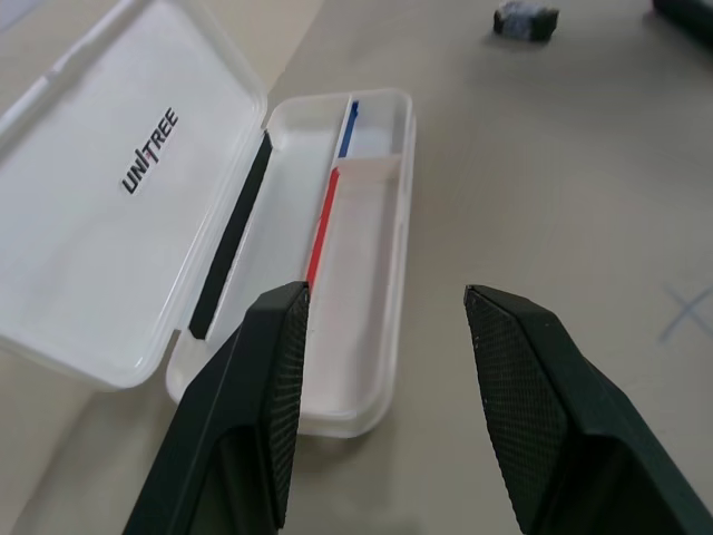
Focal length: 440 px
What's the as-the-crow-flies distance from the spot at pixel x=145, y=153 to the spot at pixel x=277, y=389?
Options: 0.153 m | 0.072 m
0.153 m
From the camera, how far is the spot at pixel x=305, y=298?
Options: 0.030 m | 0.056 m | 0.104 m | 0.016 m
0.104 m
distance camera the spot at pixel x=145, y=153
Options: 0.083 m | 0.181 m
0.181 m
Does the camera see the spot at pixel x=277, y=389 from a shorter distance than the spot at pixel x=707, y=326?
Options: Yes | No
Yes
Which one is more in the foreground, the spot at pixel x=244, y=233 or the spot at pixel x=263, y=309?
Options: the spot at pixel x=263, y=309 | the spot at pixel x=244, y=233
the spot at pixel x=263, y=309
